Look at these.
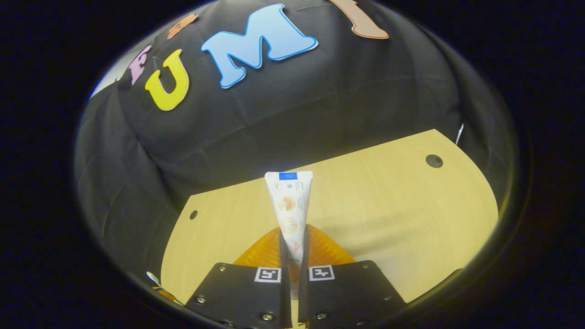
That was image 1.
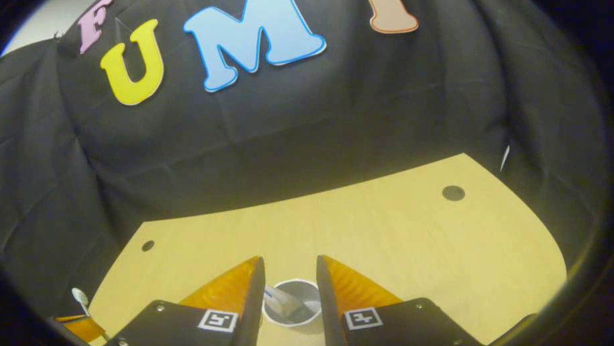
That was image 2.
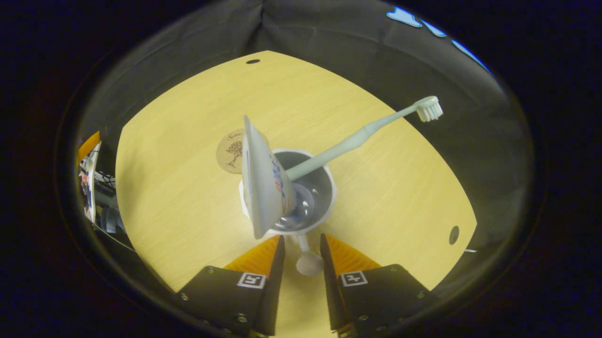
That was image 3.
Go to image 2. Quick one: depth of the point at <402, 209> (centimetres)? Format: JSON {"value_cm": 41.2}
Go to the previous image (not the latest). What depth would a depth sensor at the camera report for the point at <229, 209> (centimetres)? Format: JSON {"value_cm": 69.6}
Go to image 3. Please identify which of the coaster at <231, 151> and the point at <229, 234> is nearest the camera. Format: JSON {"value": "point at <229, 234>"}
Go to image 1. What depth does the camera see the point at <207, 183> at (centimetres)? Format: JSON {"value_cm": 66.7}
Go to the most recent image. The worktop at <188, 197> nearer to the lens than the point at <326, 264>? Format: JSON {"value": false}
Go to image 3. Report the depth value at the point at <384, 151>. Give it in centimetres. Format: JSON {"value_cm": 26.2}
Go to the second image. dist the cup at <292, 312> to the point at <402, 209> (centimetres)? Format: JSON {"value_cm": 31.9}
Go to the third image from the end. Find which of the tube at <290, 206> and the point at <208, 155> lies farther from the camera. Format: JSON {"value": "point at <208, 155>"}
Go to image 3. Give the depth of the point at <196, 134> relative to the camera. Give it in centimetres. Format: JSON {"value_cm": 25.8}
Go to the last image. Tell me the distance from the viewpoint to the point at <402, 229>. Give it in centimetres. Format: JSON {"value_cm": 20.0}
